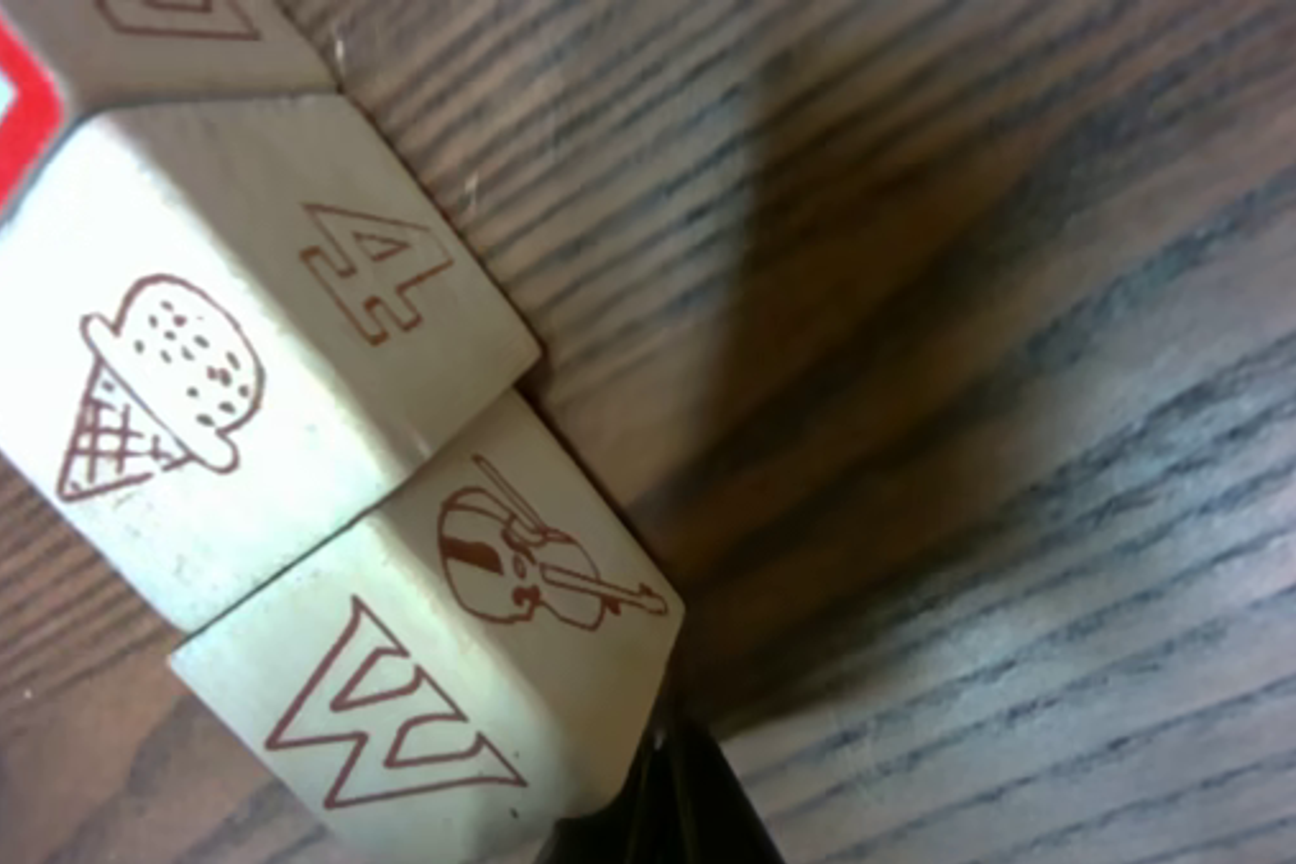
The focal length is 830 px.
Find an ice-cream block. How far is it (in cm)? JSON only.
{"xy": [228, 333], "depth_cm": 5.8}
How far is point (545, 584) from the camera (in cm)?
7.4
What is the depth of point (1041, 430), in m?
0.077
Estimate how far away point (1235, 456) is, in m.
0.074
